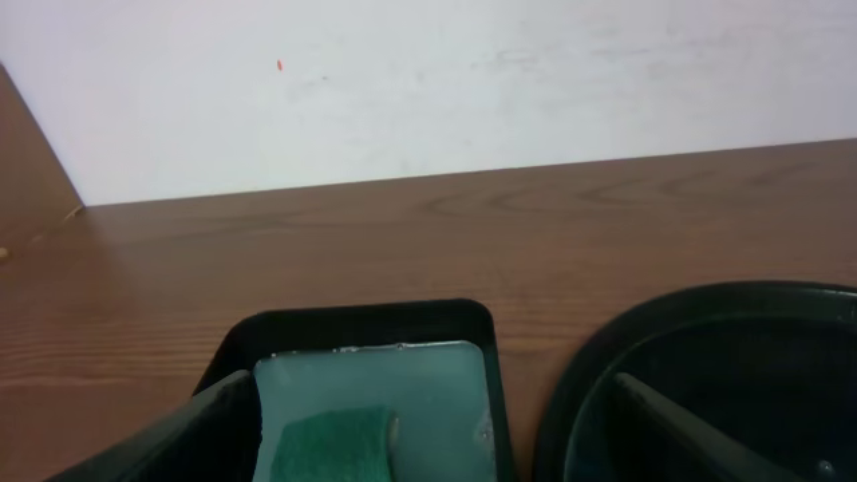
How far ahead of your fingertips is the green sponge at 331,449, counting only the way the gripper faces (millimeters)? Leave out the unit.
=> 91
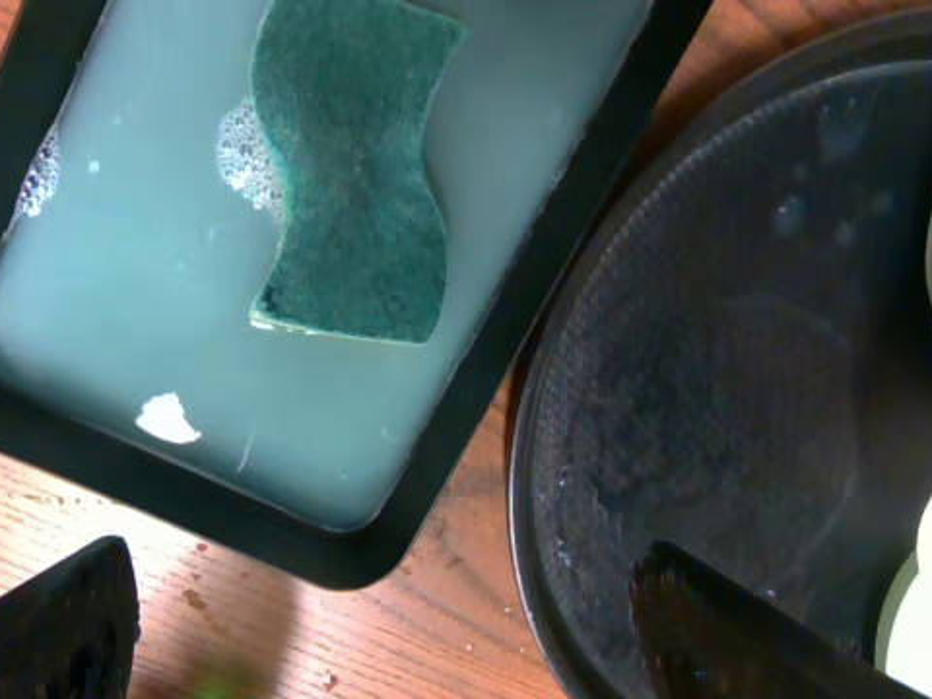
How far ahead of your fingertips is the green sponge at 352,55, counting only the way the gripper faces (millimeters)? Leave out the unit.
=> 166
